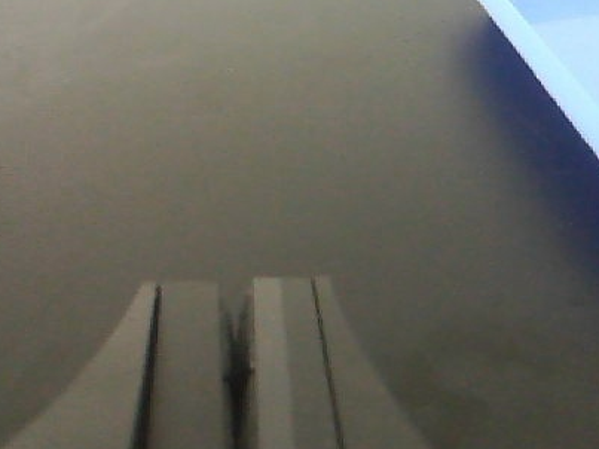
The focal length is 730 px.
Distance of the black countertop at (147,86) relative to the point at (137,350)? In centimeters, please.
Approx. 34.4 centimeters.

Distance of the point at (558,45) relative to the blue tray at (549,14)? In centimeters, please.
Approx. 3.6 centimeters.

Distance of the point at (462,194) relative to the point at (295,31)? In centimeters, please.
Approx. 17.9 centimeters.

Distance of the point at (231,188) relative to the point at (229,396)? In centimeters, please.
Approx. 25.6 centimeters.

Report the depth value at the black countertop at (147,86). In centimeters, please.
Approx. 41.7 centimeters.

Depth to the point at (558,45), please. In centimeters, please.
Approx. 40.5 centimeters.

